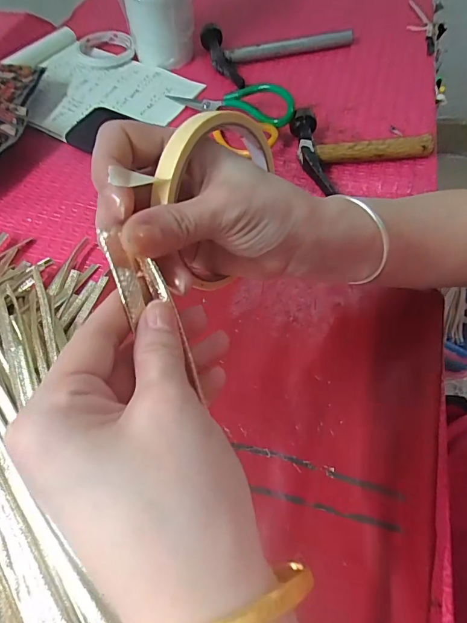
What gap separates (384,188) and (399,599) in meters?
0.390

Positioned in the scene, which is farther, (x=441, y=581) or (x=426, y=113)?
(x=426, y=113)

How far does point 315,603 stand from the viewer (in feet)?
0.808

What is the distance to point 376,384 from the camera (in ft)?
1.031

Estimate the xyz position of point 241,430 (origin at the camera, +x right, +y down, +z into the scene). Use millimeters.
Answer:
(6, 92, 302)

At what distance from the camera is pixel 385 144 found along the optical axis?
45.3 cm

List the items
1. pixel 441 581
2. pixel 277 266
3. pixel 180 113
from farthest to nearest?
pixel 180 113
pixel 441 581
pixel 277 266

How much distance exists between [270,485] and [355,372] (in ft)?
0.370

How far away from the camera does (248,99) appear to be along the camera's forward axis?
51.1cm

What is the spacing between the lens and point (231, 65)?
58.5cm

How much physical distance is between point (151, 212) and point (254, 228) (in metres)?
0.047

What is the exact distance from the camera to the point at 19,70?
1.771 ft

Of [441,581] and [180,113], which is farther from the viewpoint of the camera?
[180,113]

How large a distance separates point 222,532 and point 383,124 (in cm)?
59.4

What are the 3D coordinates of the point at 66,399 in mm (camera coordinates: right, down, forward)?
(-47, 25, 110)

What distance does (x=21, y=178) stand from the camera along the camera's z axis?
0.493m

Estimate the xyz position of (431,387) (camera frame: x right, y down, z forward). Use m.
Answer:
(0.157, 0.060, 0.307)

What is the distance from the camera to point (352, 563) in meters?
0.256

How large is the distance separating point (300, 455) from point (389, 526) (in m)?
0.073

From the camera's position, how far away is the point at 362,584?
0.823 ft

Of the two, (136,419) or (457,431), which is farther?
(457,431)

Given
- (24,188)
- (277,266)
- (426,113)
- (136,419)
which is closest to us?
(136,419)

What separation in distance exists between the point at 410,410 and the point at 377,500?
0.239 ft
